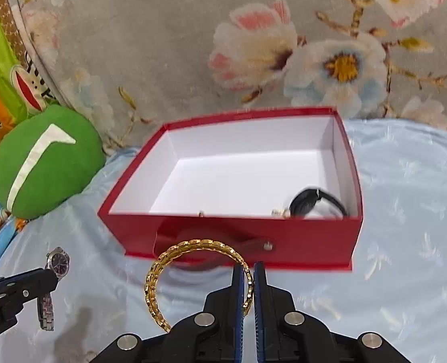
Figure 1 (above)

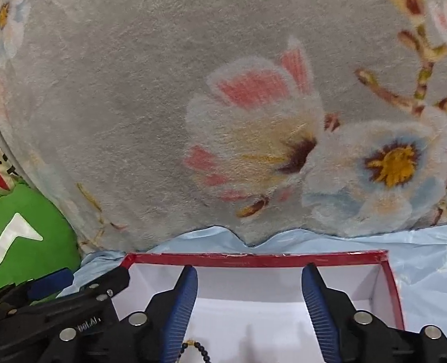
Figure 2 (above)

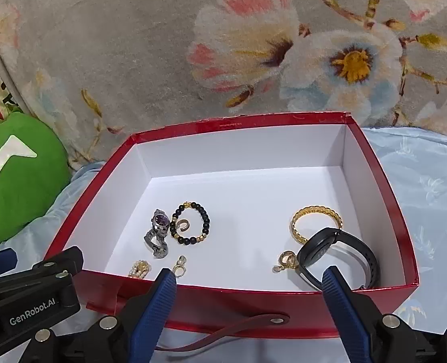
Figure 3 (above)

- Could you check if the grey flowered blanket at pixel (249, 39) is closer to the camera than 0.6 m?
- Yes.
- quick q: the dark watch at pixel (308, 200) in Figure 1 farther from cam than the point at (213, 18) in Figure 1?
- No.
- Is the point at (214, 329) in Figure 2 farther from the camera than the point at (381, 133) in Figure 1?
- No.
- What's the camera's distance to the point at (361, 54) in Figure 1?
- 0.369 m.
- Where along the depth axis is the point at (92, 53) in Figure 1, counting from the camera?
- 0.463 m.
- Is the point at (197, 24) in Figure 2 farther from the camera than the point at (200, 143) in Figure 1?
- No.
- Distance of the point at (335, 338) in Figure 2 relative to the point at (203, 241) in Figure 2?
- 0.334 m.
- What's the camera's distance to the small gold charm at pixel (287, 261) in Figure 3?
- 0.244 m.
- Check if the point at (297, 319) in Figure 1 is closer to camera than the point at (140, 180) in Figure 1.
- Yes.
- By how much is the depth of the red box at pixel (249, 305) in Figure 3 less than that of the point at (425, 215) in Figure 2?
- 0.130 m.
